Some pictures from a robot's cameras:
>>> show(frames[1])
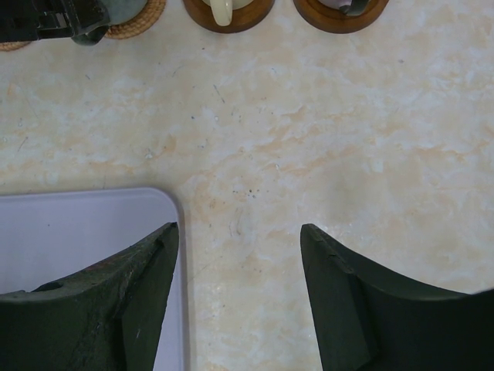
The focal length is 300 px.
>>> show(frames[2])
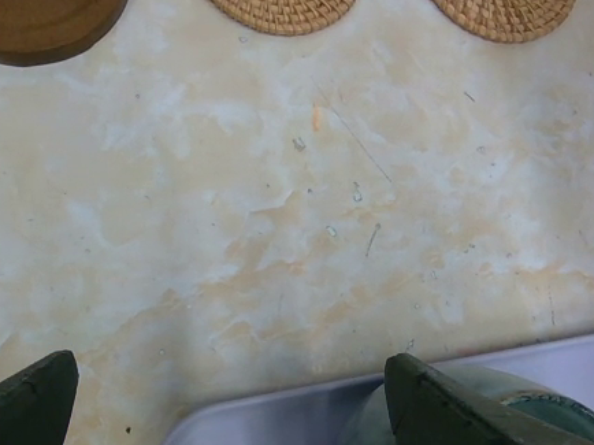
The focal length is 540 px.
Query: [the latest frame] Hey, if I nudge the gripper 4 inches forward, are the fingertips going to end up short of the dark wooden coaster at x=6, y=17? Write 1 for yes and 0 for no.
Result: 1
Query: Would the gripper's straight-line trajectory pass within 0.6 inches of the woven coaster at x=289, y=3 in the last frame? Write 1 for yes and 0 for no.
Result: 0
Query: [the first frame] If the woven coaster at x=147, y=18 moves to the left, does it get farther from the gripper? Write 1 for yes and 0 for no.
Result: 1
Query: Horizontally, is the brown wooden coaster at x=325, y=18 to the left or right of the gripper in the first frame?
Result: right
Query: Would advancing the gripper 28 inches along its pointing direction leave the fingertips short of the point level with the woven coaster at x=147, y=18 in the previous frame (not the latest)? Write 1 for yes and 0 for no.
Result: 0
